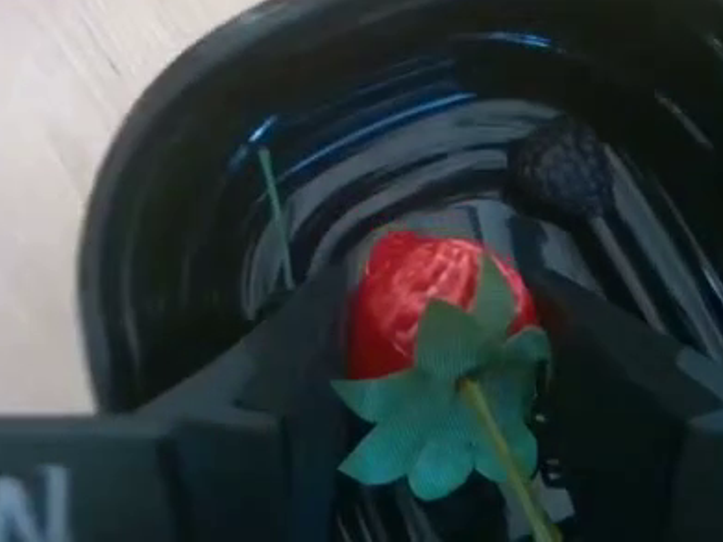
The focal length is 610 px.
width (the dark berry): 0.027 meters
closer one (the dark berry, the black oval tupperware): The black oval tupperware
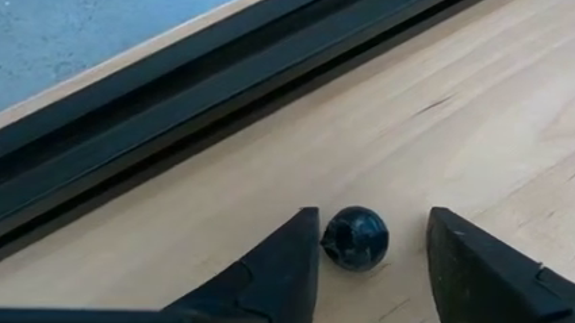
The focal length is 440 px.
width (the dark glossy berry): 0.015 meters
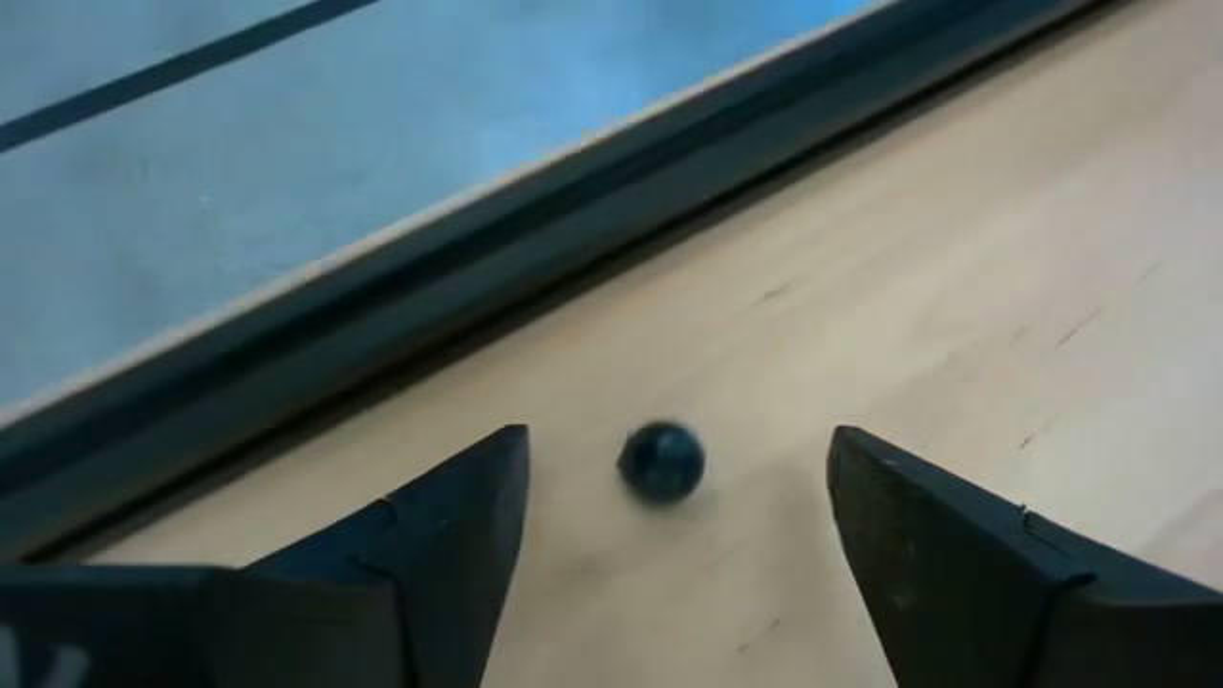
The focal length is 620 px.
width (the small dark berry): 0.015 meters
